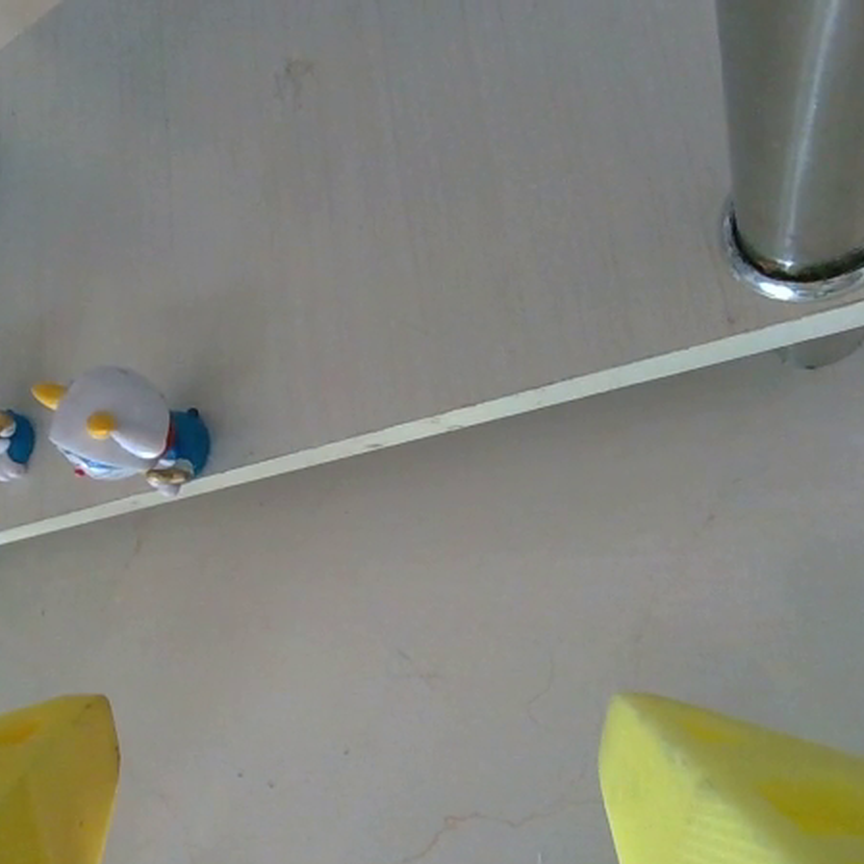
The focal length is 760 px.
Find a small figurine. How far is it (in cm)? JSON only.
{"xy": [114, 428], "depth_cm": 17.6}
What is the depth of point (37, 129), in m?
0.28
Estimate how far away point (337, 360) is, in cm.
19.3
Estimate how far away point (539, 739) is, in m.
0.22
